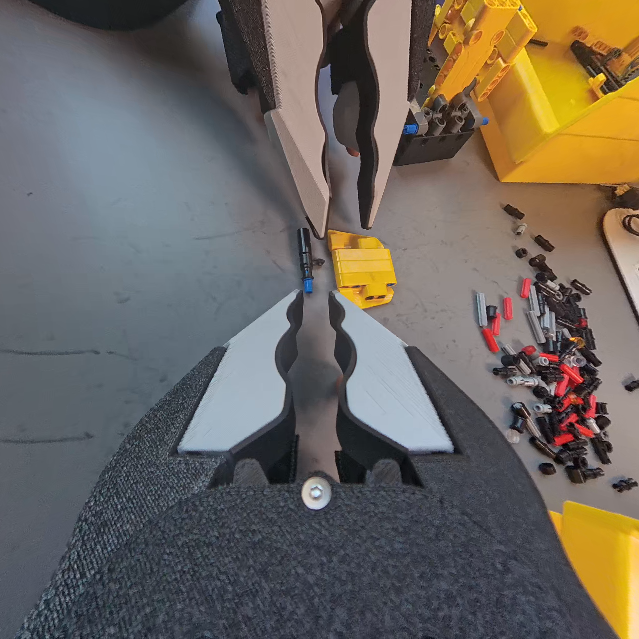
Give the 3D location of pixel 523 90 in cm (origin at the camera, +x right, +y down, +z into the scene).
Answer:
(13.7, -15.4, 18.1)

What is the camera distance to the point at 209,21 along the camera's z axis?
0.193 metres

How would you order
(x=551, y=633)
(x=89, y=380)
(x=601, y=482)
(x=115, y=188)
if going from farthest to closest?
(x=601, y=482), (x=115, y=188), (x=89, y=380), (x=551, y=633)

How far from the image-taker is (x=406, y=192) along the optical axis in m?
0.198

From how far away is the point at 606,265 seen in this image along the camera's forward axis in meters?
0.231

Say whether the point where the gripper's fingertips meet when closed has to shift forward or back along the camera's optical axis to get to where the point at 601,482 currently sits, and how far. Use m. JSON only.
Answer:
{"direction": "forward", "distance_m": 0.023}

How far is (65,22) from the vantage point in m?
0.165

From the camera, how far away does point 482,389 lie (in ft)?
0.564

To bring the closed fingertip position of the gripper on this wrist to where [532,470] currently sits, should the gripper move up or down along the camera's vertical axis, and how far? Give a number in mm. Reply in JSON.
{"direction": "down", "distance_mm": 108}

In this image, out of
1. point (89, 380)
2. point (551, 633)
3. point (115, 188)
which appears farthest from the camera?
point (115, 188)

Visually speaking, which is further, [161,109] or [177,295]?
[161,109]

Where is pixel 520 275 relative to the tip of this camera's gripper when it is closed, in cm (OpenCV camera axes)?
(15.4, -2.0, 5.2)

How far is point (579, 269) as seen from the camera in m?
0.222

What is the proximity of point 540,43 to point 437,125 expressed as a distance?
25.8 centimetres

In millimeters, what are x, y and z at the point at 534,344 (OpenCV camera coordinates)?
(153, 18, 191)

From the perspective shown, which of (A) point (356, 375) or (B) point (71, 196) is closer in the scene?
(A) point (356, 375)

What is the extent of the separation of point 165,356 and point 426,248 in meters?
0.177

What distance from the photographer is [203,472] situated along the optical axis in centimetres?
5.8

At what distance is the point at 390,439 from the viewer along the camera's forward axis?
2.56 inches

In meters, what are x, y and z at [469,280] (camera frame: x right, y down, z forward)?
(0.107, -0.028, 0.191)

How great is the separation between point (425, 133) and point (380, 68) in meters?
0.078

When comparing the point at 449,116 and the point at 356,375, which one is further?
the point at 449,116

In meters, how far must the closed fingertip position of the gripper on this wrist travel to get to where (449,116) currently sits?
0.157

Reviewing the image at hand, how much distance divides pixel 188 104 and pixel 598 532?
0.316m

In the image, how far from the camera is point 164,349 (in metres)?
0.134

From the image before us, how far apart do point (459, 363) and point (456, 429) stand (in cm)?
11.9

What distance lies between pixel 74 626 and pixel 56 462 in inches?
4.33
